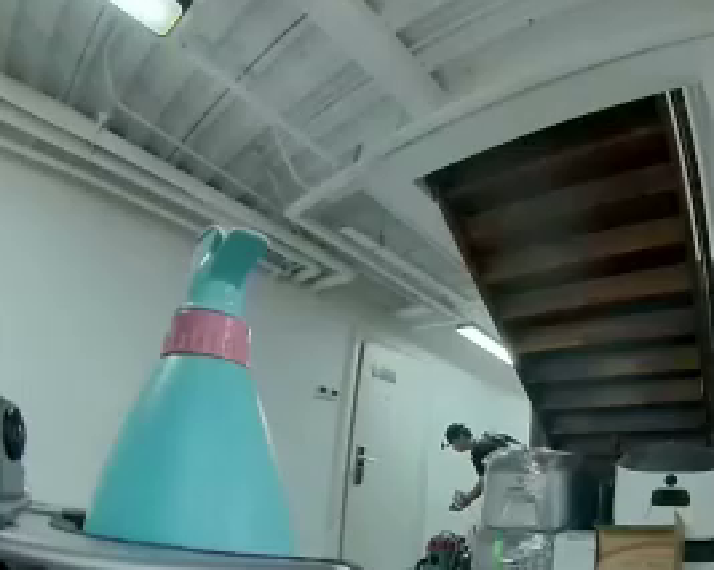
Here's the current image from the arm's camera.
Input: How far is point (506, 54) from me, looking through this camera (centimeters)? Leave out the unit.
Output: 160.1
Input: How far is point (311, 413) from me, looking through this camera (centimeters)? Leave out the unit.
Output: 295.3
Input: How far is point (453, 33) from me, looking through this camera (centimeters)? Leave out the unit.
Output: 161.4
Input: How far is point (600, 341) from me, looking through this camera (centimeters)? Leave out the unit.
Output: 205.8
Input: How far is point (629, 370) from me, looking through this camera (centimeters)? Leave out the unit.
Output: 203.6
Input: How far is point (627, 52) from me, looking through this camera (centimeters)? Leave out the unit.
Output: 120.1
